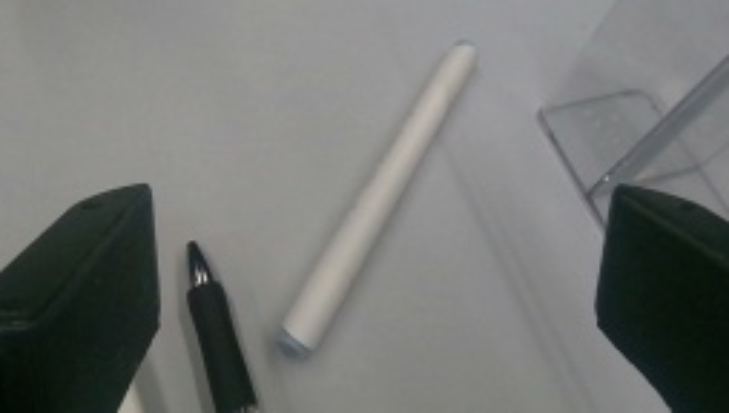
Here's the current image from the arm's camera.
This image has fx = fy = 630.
Prompt: is the point at [127, 104] nearer to camera compared to the black pen near [233, 405]
Response: no

Prompt: is the point at [555, 162] nearer to camera compared to the point at [609, 397]
Response: no

Prompt: is the point at [454, 405] nearer to camera compared to the point at [371, 119]
Response: yes

Prompt: is the point at [629, 228] nearer to camera compared to the point at [73, 67]
Response: yes

Prompt: How far apart are the black pen near [233, 405] and the point at [127, 104] in real space, point to point?
Response: 4.6 inches

Prompt: what's the real distance the point at [73, 67] to the point at [555, 162]
Response: 7.5 inches

